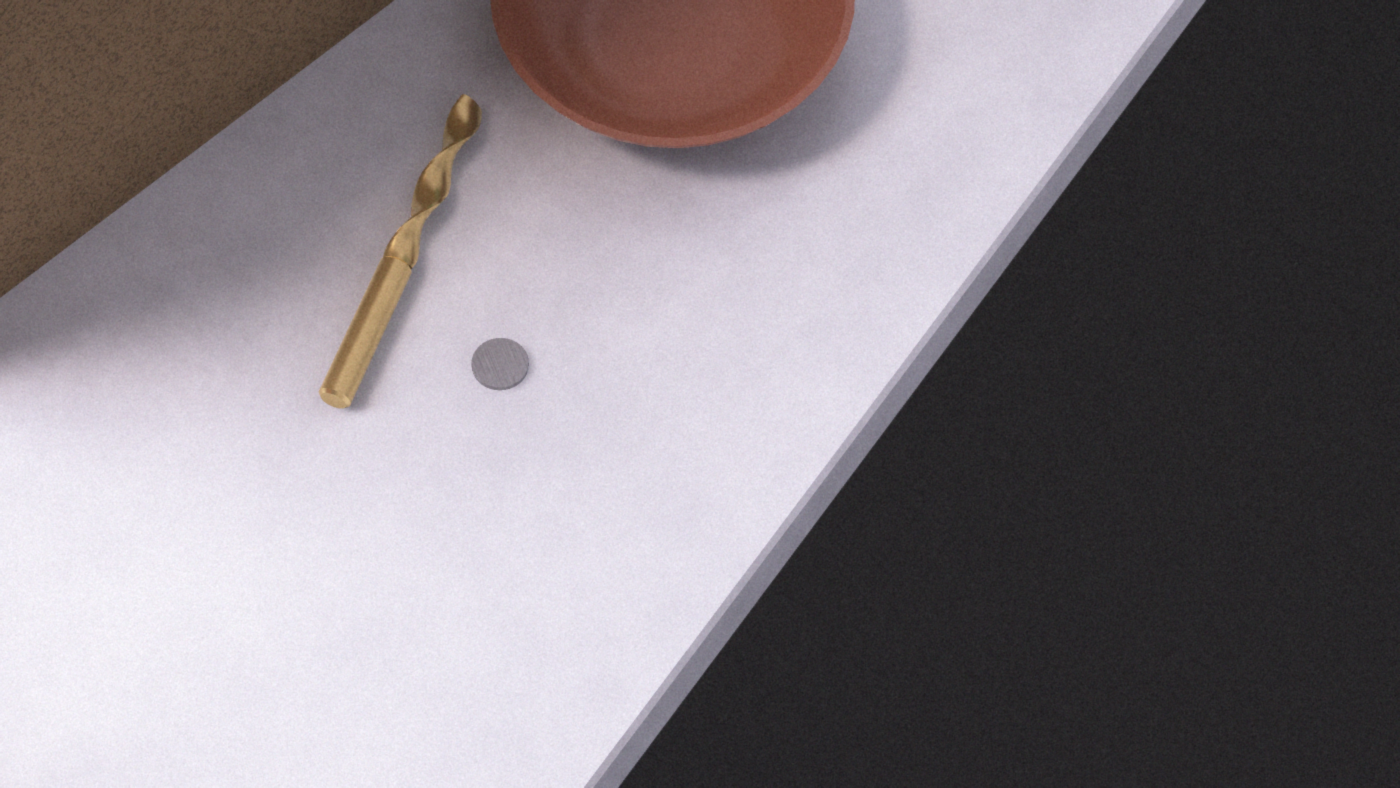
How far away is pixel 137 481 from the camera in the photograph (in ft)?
3.841

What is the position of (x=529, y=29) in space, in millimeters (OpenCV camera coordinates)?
(-57, -121, 1237)

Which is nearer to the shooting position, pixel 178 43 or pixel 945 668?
pixel 178 43

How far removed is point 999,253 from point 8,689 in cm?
34.9

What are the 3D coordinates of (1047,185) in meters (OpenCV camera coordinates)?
(0.115, -0.069, 1.233)

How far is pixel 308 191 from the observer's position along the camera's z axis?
1222 mm

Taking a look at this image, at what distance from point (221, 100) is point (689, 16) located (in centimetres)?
15.9

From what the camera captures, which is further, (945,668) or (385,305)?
(945,668)

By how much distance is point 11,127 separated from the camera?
3.730ft

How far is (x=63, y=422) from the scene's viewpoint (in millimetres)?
1180

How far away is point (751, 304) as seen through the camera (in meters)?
1.205

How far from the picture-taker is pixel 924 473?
2173mm

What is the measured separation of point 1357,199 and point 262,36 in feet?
3.894

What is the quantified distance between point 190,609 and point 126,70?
0.555 ft

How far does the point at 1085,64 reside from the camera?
1.251 meters

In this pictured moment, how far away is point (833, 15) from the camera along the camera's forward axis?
4.046ft

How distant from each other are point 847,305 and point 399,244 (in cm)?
14.6

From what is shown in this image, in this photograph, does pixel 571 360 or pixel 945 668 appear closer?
pixel 571 360

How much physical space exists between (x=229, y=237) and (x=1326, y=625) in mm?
1066

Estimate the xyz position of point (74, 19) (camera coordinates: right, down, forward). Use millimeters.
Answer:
(-188, -113, 1122)

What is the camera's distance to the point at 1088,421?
7.189ft
